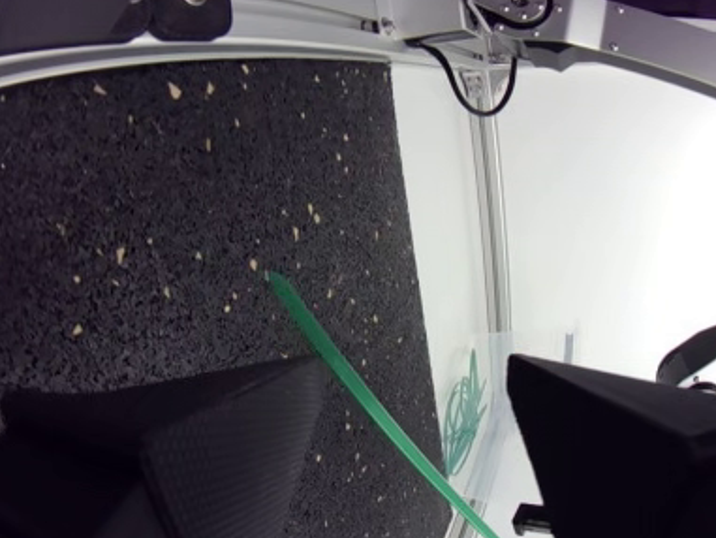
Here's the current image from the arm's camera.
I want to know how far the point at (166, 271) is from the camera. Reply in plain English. Around 16.1cm.
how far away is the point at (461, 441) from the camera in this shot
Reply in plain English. It's 57.6cm away.
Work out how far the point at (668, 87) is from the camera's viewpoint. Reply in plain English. It's roughly 50.9cm from the lens.
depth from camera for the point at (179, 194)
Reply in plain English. Maybe 16.5cm.
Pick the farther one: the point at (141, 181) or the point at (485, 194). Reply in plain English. Farther: the point at (485, 194)
